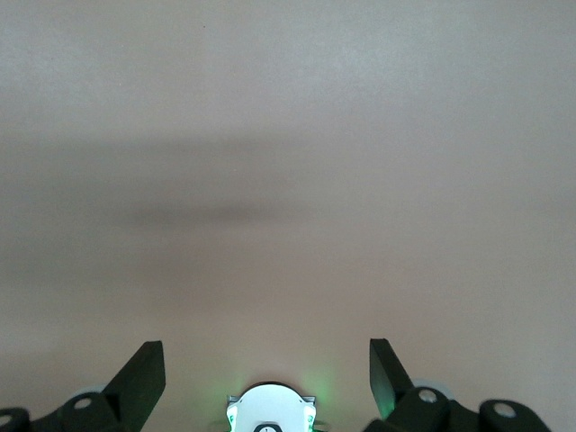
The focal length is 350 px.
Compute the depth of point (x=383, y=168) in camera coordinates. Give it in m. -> about 0.579 m
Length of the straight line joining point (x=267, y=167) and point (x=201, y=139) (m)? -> about 0.117 m
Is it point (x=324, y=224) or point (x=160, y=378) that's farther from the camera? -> point (x=324, y=224)
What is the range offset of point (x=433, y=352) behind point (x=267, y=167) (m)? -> about 0.125 m
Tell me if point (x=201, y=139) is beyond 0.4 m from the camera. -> yep
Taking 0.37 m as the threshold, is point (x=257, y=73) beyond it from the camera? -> yep
